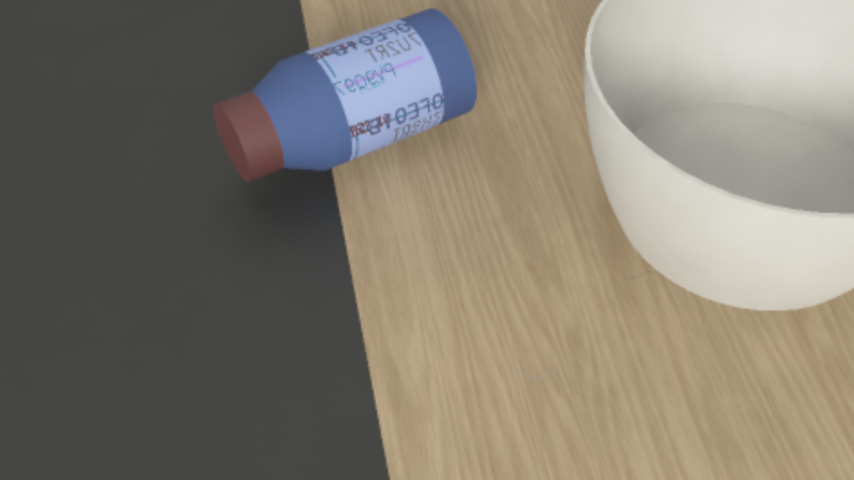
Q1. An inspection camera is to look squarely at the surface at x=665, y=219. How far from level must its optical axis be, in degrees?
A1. 12

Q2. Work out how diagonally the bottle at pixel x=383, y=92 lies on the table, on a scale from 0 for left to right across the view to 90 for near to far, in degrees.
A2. 31

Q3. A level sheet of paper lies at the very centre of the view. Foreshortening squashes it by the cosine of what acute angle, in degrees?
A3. 41

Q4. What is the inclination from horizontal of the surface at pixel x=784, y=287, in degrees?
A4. 72

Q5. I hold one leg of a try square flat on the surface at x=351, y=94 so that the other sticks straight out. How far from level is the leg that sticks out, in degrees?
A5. 47

